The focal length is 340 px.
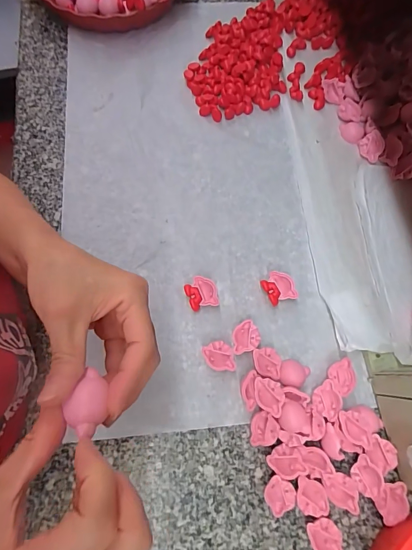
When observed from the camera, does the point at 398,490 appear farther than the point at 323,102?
No

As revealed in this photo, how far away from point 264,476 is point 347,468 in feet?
0.275

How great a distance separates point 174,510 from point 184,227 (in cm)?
28.9

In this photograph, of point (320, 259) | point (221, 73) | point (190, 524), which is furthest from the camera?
point (221, 73)

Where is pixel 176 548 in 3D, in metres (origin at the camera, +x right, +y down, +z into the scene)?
(-0.028, 0.250, 0.339)

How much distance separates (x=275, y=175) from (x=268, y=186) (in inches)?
0.81

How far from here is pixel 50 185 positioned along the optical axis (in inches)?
16.25

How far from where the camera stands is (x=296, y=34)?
0.479 meters

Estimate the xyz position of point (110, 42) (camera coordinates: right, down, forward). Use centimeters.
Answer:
(-14.1, -34.3, 47.1)

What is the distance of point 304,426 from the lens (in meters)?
0.350

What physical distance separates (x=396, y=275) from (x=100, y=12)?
0.508m

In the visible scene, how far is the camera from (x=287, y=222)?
0.424m

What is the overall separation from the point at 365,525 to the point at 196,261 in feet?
1.007

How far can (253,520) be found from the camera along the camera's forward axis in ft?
1.146

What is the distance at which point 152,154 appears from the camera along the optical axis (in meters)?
0.426

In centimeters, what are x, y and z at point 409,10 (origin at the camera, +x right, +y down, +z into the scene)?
(28.2, -36.8, 45.4)

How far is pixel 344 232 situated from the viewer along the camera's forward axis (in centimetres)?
41.5

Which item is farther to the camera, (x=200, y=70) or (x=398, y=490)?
(x=200, y=70)

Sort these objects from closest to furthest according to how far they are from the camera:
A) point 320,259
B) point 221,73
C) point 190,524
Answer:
point 190,524
point 320,259
point 221,73

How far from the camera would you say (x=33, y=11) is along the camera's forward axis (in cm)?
47.9

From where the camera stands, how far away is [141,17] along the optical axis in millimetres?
451

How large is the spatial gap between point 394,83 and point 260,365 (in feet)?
1.346
